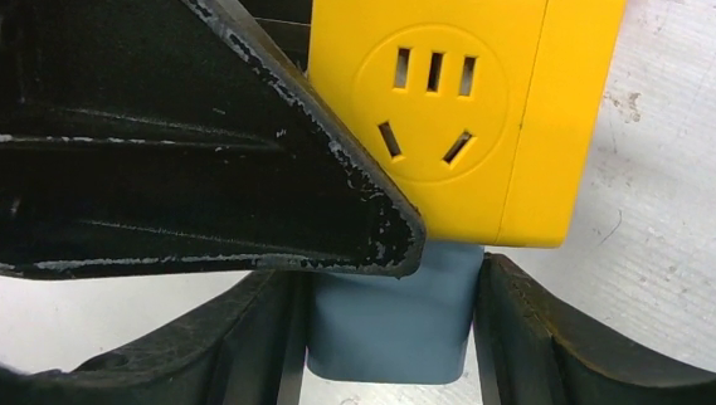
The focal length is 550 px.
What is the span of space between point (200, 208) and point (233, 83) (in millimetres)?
24

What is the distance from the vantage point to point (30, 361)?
392 millimetres

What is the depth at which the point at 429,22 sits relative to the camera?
9.8 cm

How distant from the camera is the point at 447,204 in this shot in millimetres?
110

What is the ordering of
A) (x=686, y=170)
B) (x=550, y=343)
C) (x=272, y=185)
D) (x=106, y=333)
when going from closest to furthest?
(x=550, y=343), (x=272, y=185), (x=686, y=170), (x=106, y=333)

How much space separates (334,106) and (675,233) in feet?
0.669

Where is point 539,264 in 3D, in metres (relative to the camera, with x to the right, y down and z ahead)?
(0.089, 0.030, 0.261)

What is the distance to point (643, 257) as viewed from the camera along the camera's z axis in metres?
0.241

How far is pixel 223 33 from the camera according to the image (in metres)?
0.088

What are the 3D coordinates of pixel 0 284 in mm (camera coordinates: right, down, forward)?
(-262, 61, 422)

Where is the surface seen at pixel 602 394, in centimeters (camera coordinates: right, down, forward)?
(2.5, 2.0, 5.4)

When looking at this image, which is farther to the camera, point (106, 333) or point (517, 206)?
point (106, 333)

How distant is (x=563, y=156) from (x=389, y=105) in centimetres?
3.7

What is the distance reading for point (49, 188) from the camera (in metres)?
0.100

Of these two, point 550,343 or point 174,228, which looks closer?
point 550,343

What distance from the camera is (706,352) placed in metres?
0.222

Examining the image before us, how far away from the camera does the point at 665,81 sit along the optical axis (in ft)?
0.833

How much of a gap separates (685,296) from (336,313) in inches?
7.12

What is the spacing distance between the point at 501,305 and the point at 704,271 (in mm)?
174

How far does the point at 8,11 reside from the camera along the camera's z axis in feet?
0.281

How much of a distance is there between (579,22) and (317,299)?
8.3cm

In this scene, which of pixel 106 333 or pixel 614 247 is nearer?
pixel 614 247

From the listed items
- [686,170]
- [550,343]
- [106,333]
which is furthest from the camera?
[106,333]
